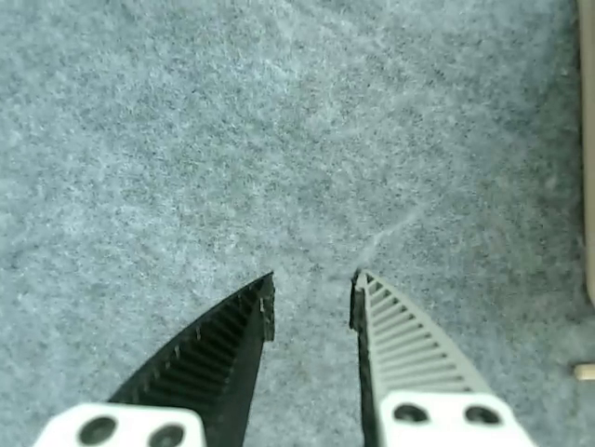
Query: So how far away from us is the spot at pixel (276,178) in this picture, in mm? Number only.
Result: 155
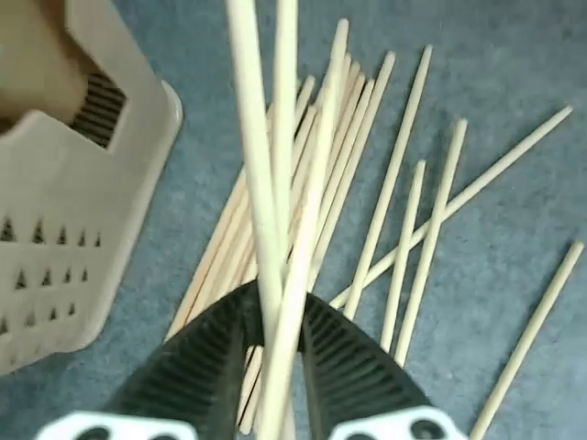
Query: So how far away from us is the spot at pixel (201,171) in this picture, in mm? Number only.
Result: 229
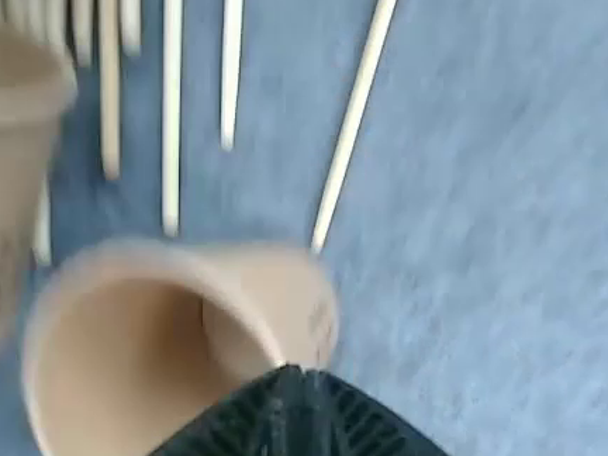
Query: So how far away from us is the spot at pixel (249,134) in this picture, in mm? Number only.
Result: 229
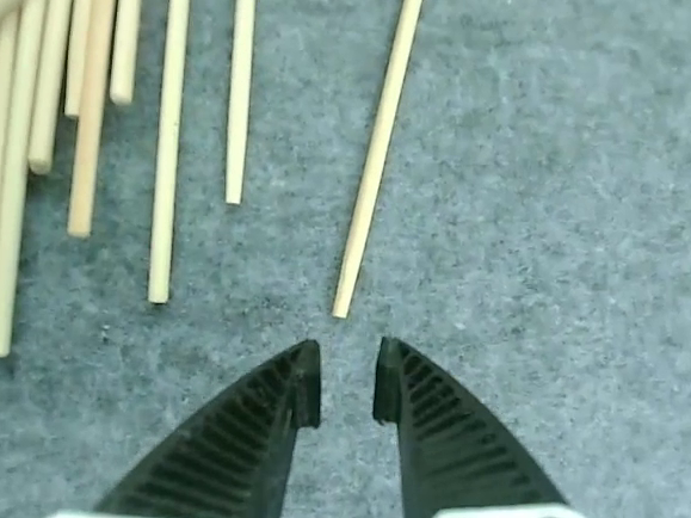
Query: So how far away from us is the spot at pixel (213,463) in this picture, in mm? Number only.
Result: 91
